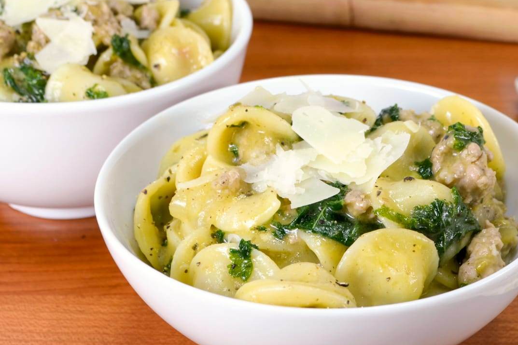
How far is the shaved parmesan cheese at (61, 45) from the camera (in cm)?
64.0
